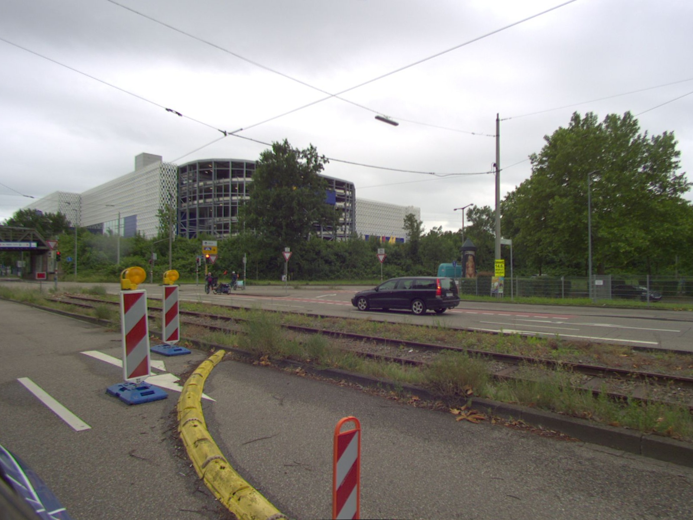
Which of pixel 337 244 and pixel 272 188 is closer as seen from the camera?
pixel 272 188

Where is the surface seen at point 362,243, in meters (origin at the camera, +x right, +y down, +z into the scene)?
(2.57, -2.53, 66.74)

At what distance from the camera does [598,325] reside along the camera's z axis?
1298cm

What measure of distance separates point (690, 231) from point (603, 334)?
3107 centimetres

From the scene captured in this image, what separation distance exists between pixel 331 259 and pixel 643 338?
63386 millimetres

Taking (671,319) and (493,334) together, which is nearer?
(493,334)

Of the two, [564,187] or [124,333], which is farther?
[564,187]

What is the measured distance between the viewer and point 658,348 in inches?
320

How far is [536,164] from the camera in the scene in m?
39.1

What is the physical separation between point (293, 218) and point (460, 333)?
53143mm

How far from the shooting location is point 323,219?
70925 millimetres

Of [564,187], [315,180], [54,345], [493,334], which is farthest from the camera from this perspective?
[315,180]

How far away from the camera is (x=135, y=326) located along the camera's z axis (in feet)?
38.1

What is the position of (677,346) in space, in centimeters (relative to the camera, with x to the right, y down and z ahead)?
(726, 183, 917)

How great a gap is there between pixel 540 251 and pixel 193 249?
53221mm

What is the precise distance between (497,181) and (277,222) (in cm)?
4522

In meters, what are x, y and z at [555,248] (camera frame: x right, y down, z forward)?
(17.18, -0.93, 34.86)

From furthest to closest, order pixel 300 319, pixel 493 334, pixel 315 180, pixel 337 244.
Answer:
pixel 337 244, pixel 315 180, pixel 300 319, pixel 493 334

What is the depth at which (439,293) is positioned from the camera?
51.0 feet

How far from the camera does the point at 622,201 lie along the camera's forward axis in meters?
33.5

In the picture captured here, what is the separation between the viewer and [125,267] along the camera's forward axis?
2461 inches

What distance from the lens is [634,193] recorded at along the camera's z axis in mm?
34845

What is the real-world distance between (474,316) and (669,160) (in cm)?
2993
